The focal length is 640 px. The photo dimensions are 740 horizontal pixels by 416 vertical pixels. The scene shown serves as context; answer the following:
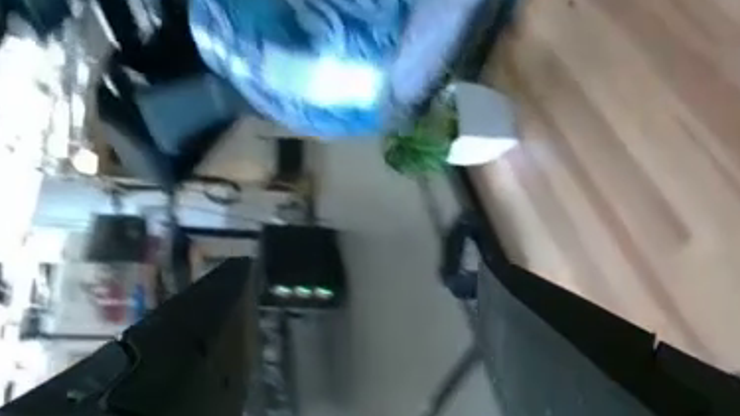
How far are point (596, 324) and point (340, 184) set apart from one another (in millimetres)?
4128

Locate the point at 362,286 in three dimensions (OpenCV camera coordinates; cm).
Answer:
(-5.3, 45.4, 374.0)

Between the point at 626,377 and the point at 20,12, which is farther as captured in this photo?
the point at 20,12

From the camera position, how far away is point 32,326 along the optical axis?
399.6 centimetres

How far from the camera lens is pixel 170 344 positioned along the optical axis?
0.235 feet

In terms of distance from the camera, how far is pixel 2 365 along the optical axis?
12.825ft

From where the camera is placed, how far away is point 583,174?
574 millimetres

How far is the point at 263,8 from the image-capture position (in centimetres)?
10.1

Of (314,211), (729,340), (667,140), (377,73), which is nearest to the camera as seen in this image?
(377,73)

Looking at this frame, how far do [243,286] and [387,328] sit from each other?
3.317 m

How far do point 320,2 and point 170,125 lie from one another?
9.3 cm

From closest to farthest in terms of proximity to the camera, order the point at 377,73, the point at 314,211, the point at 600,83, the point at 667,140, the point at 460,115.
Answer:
the point at 377,73, the point at 667,140, the point at 600,83, the point at 460,115, the point at 314,211

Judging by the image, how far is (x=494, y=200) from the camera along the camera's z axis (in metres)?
0.714

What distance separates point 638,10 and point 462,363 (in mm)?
2220

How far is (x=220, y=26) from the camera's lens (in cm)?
10.7

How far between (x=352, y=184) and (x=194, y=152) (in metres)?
3.788

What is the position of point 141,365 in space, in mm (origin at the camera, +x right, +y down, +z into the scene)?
(-24, 17, 66)

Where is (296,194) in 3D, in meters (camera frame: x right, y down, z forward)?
(-0.539, -0.104, 4.645)

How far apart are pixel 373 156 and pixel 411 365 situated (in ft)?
4.037

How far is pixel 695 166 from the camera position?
0.459 meters

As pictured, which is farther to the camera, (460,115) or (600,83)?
(460,115)

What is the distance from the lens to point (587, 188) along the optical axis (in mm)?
567

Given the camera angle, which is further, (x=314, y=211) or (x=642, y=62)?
(x=314, y=211)
